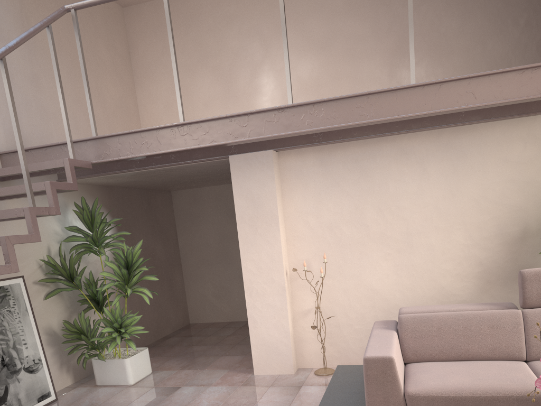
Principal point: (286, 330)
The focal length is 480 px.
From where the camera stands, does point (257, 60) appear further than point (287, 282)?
Yes

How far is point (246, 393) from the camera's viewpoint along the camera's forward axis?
164 inches

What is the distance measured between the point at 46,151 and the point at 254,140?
1.84 metres

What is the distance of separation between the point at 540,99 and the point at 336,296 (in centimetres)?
215

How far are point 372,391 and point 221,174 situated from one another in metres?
3.68

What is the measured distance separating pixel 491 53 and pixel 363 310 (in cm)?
333

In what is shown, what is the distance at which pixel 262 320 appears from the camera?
450 cm

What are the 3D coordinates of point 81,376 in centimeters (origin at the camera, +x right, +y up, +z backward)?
(-218, -48, -508)

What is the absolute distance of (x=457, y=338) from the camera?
3217 mm

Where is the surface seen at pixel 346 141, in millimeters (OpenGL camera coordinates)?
(508, 1615, -4081)

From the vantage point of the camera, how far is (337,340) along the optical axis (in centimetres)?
456

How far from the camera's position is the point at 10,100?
10.4 feet

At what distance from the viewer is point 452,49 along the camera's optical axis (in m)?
5.33

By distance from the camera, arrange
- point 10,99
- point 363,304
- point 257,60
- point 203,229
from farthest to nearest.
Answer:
point 203,229, point 257,60, point 363,304, point 10,99

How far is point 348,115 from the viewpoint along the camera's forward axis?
3405 millimetres

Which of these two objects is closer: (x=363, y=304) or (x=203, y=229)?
(x=363, y=304)

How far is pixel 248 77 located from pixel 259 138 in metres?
2.92

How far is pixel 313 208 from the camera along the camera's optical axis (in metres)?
4.32

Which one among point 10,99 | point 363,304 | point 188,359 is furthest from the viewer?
point 188,359

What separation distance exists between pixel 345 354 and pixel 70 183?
276cm

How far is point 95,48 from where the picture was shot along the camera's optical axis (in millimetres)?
5531

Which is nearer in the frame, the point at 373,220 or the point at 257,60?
the point at 373,220

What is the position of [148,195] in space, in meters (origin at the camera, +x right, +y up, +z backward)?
(-1.88, 1.84, -6.52)
